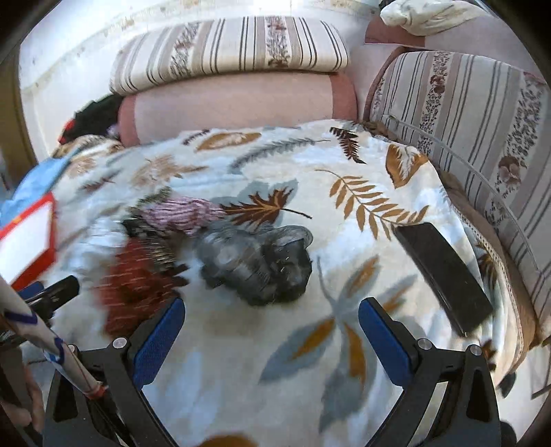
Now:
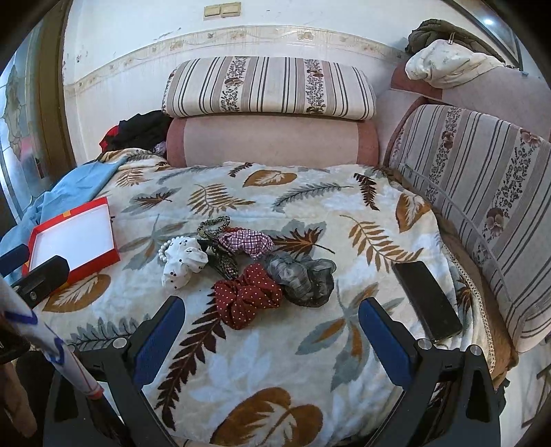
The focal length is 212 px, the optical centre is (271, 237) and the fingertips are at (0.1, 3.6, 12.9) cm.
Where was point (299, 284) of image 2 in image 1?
[249, 273]
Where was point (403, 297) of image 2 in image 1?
[416, 274]
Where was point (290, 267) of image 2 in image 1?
[229, 244]
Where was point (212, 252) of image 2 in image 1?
[138, 234]
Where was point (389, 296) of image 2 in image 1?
[398, 274]
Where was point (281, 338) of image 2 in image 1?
[234, 359]
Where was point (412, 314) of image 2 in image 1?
[431, 298]
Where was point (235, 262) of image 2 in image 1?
[170, 245]
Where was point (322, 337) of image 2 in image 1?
[300, 352]
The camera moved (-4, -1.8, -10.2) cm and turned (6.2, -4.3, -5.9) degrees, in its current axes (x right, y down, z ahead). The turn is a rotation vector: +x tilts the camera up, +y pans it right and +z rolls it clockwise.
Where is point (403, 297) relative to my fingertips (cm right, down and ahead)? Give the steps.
Same point in image 1: (416, 274)
Lens distortion: too large to triangulate
Depth: about 27.1 cm
Right of the camera: about 20.3 cm
Down from the camera: about 9.3 cm
Offset = (right, down, depth) - fingertips = (20.3, 9.3, 27.1) - (0.1, 3.6, 12.9) = (20.2, 5.7, 14.2) cm
If I closed now, would that point be between the fingertips? no
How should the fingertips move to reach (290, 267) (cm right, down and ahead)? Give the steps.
Same point in image 1: (229, 244)
Lens distortion: small
Corrected for the turn = (229, 244) rotated by (-6.2, 4.3, 5.9) degrees = (243, 263)
Disparity in x = 243 - 290 = -47 px
Pixels from centre = 243 - 271 = -28 px
Depth = (focal length * move right - pixels from centre * move ahead) / disparity = (212 * (-4) - (-28) * (-10.2)) / (-47) = (-848 - 285.6) / (-47) = -1133.6 / (-47) = 24.1 cm
Right of the camera = (x - centre x) * depth / focal length = (290 - 271) * 24.1 / 212 = 2.2 cm
Down from the camera = (y - centre y) * depth / focal length = (267 - 237) * 24.1 / 212 = 3.4 cm
Offset = (right, down, depth) - fingertips = (2.2, 3.4, 24.1) - (0.1, 3.6, 12.9) = (2.1, -0.2, 11.2) cm
If I closed now, would that point be between the fingertips? no
